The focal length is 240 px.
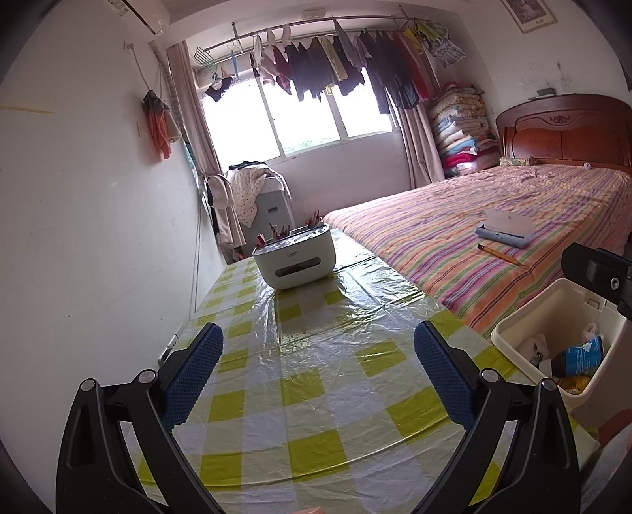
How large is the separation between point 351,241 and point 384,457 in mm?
741

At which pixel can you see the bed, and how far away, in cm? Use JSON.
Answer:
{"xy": [494, 222], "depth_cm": 49.5}

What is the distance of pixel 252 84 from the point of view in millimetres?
2290

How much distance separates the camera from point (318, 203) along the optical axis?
9.201ft

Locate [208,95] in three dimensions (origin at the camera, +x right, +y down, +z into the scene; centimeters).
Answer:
(-95.9, -145.4, 163.4)

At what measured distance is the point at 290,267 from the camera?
0.59m

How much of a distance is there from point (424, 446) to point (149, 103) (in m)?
1.57

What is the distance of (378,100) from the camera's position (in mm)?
2235

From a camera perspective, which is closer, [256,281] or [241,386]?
[241,386]

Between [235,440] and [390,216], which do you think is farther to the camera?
[390,216]

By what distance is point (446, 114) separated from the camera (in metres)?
2.14

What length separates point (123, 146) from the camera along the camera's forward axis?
2.294 feet

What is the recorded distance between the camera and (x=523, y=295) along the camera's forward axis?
0.32m

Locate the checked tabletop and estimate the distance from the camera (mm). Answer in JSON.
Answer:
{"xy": [316, 399], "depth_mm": 265}

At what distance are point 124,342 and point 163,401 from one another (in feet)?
2.35

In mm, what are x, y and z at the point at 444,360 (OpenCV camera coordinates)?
(49, 38, 78)

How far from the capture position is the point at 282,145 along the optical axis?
8.523ft

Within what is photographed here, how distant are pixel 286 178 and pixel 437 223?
2.24 m

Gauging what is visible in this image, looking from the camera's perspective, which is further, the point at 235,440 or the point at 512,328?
the point at 512,328
